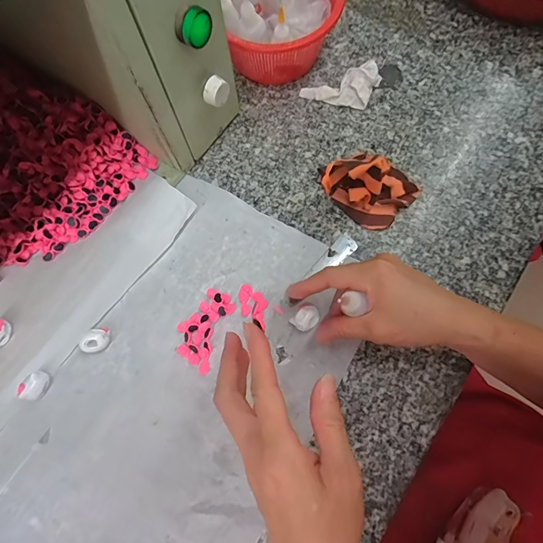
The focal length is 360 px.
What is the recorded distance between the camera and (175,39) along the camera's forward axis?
289 millimetres

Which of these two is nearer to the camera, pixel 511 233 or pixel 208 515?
pixel 208 515

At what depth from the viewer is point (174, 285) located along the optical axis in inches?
14.59

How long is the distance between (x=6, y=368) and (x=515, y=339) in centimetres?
43.9

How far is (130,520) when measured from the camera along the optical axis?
30.8 cm

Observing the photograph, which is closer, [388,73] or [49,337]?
[49,337]

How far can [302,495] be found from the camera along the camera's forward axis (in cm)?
19.7

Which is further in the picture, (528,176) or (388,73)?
(388,73)

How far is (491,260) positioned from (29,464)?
0.477 metres

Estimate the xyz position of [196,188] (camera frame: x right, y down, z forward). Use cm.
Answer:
(-8.2, -9.0, 39.9)

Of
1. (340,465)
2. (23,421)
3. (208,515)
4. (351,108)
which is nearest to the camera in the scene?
(340,465)

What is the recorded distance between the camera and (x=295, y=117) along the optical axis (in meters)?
0.430

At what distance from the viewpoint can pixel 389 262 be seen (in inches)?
11.26

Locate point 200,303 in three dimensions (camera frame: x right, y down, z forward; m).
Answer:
(-0.070, 0.031, 0.363)

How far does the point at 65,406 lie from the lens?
13.38 inches

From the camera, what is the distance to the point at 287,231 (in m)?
0.384

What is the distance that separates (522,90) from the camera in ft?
1.410

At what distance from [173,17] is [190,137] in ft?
0.375

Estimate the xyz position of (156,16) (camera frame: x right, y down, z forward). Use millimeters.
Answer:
(-83, -183, 263)

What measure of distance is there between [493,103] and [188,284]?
1.330 ft

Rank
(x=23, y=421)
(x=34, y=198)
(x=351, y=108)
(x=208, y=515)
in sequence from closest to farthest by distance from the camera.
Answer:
(x=208, y=515) → (x=23, y=421) → (x=34, y=198) → (x=351, y=108)

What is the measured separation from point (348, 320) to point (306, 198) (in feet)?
0.519

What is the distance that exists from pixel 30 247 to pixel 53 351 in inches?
4.23
